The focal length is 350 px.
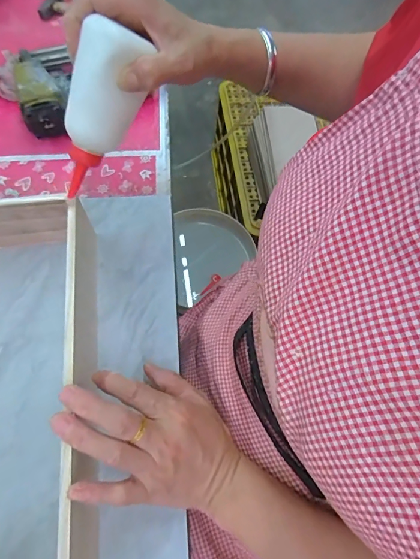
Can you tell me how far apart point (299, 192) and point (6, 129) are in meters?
0.484

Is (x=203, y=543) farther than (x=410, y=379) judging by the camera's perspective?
Yes

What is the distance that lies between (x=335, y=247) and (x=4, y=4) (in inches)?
31.77

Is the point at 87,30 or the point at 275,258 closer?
the point at 275,258

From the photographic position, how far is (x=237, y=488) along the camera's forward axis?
0.300 meters

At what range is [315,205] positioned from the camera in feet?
0.691

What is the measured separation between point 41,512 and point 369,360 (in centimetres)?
31.9

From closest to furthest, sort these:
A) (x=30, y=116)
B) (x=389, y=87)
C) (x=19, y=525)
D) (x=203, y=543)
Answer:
(x=389, y=87), (x=19, y=525), (x=203, y=543), (x=30, y=116)

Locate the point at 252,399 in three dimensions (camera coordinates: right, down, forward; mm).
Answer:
(41, 115, 345)

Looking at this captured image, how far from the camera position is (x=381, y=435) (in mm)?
158

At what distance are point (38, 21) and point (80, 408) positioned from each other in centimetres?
69.5

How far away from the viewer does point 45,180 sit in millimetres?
471

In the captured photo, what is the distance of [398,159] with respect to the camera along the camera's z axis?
0.171 meters

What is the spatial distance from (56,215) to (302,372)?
30.1cm

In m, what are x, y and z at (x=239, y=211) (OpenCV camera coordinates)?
(0.081, -0.193, 0.963)

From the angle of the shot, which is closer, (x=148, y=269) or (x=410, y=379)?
(x=410, y=379)

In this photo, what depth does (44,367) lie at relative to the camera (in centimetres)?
36.3

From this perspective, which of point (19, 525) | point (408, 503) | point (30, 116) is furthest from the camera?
point (30, 116)

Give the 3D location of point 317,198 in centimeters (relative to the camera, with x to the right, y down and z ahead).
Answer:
(6.6, -5.0, 21.1)

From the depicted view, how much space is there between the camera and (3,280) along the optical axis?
1.327ft

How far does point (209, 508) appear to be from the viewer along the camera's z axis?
31.1 cm

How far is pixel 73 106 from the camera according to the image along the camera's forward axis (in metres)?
0.282

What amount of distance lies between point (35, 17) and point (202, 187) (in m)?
0.770
